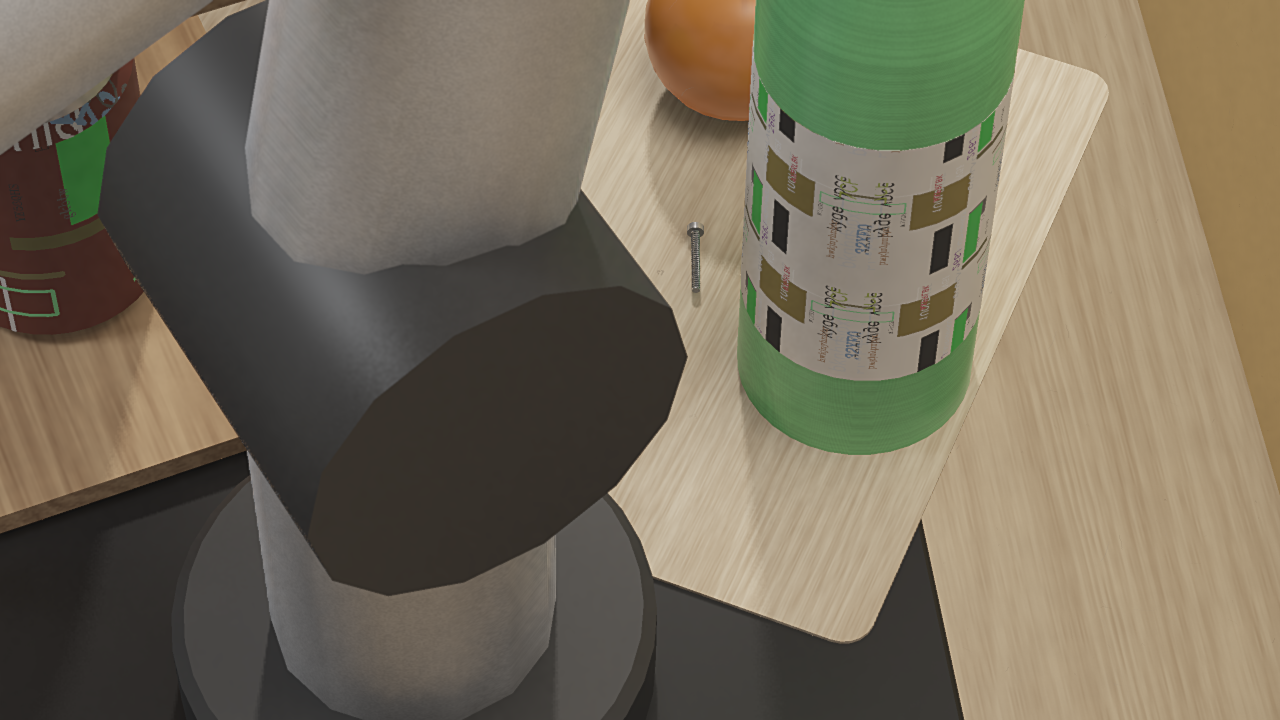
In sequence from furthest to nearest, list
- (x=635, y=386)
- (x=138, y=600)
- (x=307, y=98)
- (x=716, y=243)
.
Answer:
(x=716, y=243), (x=138, y=600), (x=635, y=386), (x=307, y=98)

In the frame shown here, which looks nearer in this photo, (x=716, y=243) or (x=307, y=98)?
(x=307, y=98)

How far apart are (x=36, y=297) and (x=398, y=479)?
0.274m

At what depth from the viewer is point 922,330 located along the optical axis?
1062mm

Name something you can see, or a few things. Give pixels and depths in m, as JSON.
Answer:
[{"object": "bolt", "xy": [695, 236], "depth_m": 1.156}]

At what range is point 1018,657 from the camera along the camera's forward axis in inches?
76.05

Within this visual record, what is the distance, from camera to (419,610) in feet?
3.147

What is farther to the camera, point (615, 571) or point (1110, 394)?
point (1110, 394)

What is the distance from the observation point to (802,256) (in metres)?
1.038

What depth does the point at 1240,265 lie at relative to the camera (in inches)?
80.10

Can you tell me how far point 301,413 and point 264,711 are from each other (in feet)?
0.609

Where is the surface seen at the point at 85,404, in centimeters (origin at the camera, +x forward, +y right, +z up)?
(110.8, -17.5, -1.4)

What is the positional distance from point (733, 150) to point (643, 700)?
0.231 metres

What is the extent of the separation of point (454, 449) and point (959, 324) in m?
0.254

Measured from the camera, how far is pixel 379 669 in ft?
3.225

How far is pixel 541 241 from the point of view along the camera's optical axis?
2.808ft

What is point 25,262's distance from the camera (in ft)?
3.565

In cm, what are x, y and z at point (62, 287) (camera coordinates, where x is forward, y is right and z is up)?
(109.8, -18.1, 2.3)
